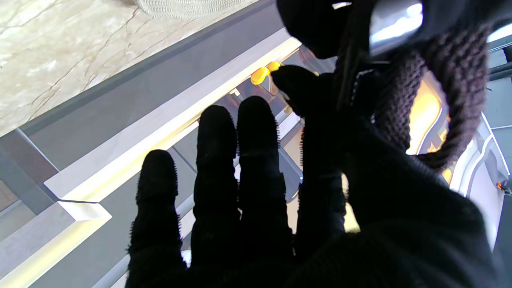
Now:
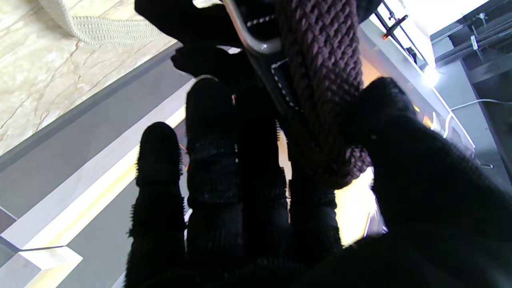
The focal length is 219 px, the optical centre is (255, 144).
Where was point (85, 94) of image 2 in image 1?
[130, 61]
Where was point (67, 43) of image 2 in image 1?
[126, 10]
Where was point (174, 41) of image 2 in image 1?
[220, 18]
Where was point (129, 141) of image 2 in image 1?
[165, 114]
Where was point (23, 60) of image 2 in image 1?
[85, 22]
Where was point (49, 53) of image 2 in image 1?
[109, 19]
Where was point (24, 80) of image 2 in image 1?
[82, 42]
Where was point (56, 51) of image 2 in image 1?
[115, 17]
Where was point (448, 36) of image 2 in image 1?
[503, 48]
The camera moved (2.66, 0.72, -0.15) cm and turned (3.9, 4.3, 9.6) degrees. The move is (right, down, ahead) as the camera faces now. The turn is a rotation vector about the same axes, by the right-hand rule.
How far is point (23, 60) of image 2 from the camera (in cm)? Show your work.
Same point in image 1: (85, 22)
Lens distortion: too large to triangulate
Depth: about 21.7 cm
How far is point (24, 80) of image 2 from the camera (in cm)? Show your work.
Same point in image 1: (82, 42)
Lens distortion: too large to triangulate
Depth: about 23.9 cm
